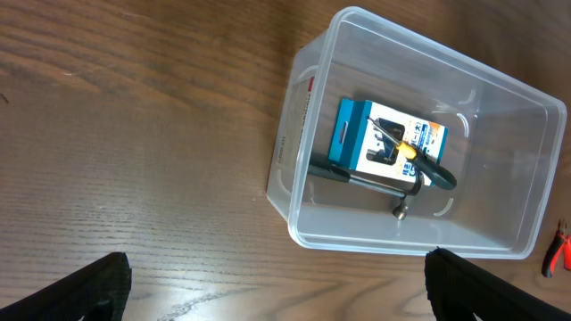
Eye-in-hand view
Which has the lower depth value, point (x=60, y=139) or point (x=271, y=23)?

It looks like point (x=60, y=139) is nearer.

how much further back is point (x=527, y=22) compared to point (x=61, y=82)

That's about 7.9 inches.

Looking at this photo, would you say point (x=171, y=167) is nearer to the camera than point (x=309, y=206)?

yes

